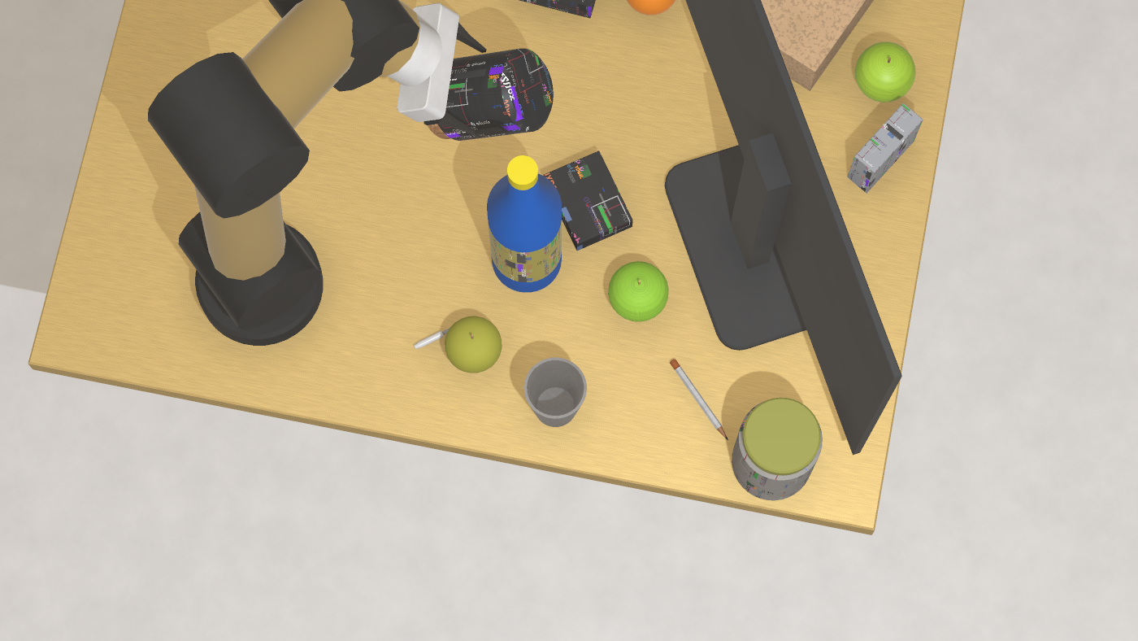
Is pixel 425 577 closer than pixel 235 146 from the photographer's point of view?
No

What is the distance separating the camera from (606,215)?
8.809 feet

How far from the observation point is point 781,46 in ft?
8.856

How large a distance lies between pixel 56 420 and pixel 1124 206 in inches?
59.25

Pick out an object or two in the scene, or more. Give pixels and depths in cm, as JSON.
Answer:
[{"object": "jar", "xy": [776, 448], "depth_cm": 250.9}]

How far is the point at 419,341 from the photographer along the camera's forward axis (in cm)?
267.5

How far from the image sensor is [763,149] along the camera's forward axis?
2437 mm

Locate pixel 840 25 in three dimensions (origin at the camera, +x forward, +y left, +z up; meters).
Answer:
(2.706, -0.295, 0.321)

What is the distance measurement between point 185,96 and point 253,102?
0.197ft

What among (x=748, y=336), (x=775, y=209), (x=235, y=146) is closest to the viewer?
(x=235, y=146)

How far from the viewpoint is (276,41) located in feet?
7.621

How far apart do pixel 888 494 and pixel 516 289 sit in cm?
87.6

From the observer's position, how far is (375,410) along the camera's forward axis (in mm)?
2654

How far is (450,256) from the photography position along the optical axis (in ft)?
8.857

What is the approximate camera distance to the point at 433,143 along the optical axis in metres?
2.734

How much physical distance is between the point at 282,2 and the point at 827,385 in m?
0.685

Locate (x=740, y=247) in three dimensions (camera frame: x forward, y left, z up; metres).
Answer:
(2.684, -0.186, 0.079)

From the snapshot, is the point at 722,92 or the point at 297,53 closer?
the point at 297,53
